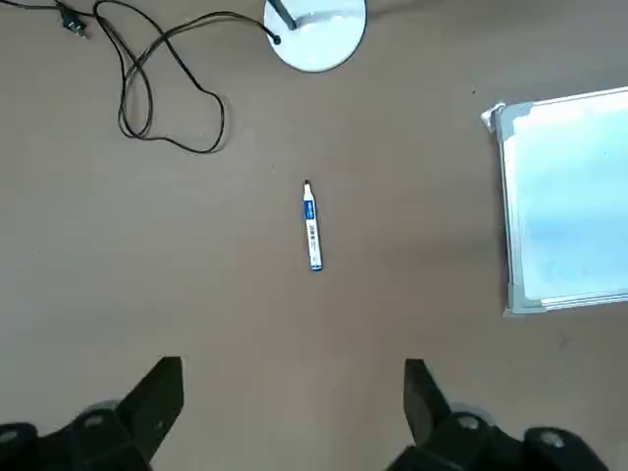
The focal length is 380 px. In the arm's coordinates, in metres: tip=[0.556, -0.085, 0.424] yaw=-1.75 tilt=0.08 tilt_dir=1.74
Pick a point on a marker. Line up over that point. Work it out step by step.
Marker: at (308, 198)
Spot straight below the gripper: (336, 231)
Offset right in the picture ~ -0.041 m
Offset up in the picture ~ 0.049 m
Picture right, in the arm's axes = (cos(yaw), sin(yaw)) = (cos(-1.75), sin(-1.75)) = (-0.178, -0.984)
Picture up, in the arm's axes = (-sin(yaw), cos(yaw)) = (0.984, -0.178)
Move = offset right * picture right + offset up * picture up = -0.041 * (-0.178, -0.984) + 0.049 * (0.984, -0.178) = (0.056, 0.032) m
Goal = tip + move = (0.556, -0.085) + (0.056, 0.032) = (0.612, -0.053) m
Distance to move = sqrt(0.056**2 + 0.032**2) = 0.064 m
Already lined up (within 0.02 m)? 0.064 >= 0.02, so no
